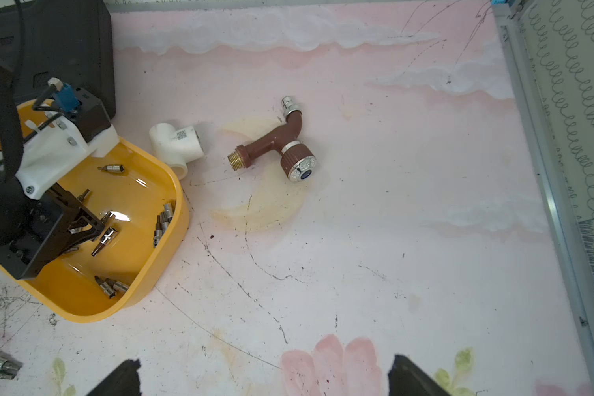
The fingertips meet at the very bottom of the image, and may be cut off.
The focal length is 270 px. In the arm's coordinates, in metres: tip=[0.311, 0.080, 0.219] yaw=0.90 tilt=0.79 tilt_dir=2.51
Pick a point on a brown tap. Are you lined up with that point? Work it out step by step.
Brown tap: pixel (297, 159)
Where the gripper would land if lowered vertically: (269, 334)
Gap right in the image ≈ 0.033 m
Gap up in the image ≈ 0.174 m
Image right, in the arm's axes = (cos(yaw), sin(yaw)) = (cos(0.90), sin(0.90)) = (0.622, 0.783)
Image up, in the arm's axes = (-sin(yaw), cos(yaw)) = (-0.783, 0.622)
Move = gap right × image right + gap up × image up = 0.033 × (0.622, 0.783) + 0.174 × (-0.783, 0.622) = (-0.116, 0.134) m
Goal = tip + move = (0.311, 0.080) + (-0.116, 0.134) = (0.195, 0.214) m
Distance to move = √((-0.116)² + 0.134²) = 0.177 m
Lined up (within 0.02 m)? 0.177 ≥ 0.02, so no
